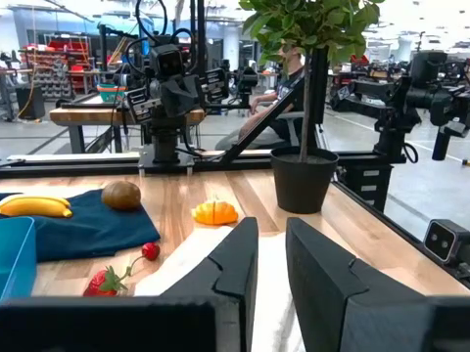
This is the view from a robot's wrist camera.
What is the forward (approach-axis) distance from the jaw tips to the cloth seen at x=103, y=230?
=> ~12.1 inches
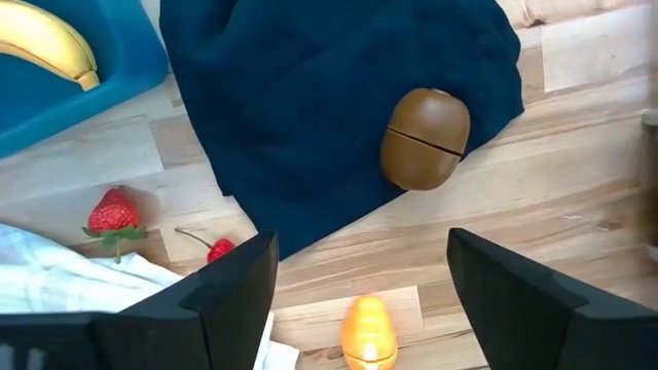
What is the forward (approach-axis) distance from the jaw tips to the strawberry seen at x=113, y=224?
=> ~4.5 inches
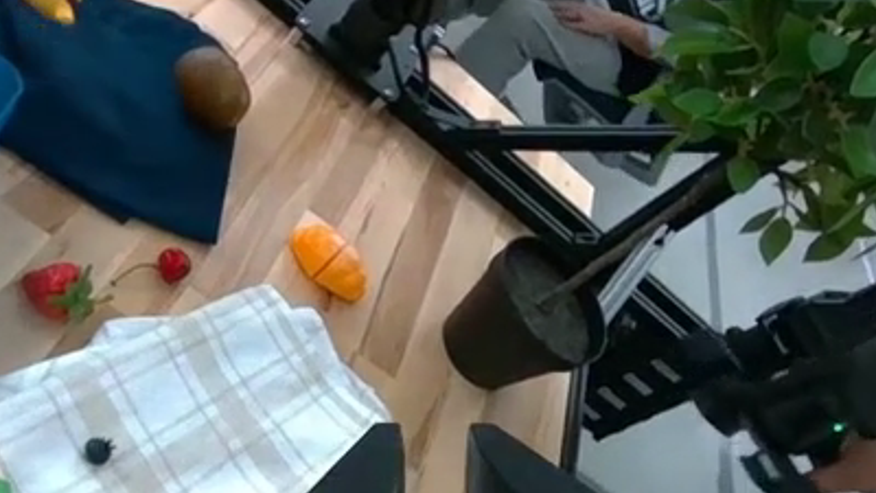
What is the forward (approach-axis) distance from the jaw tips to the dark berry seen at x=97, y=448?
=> ~9.4 inches
